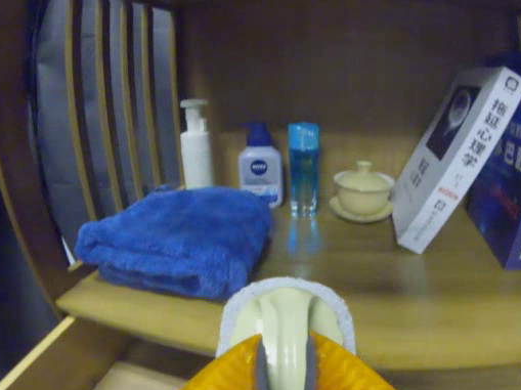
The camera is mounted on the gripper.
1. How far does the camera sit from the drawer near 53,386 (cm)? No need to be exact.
It's 23 cm away.
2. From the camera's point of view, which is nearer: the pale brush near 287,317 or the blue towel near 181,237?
It looks like the pale brush is nearer.
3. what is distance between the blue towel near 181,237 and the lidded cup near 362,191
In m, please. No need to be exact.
My estimate is 0.23 m.
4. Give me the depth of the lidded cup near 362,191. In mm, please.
Around 405 mm.
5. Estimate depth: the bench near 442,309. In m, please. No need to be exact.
It's 0.27 m away.
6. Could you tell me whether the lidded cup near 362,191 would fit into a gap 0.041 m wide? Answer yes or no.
no
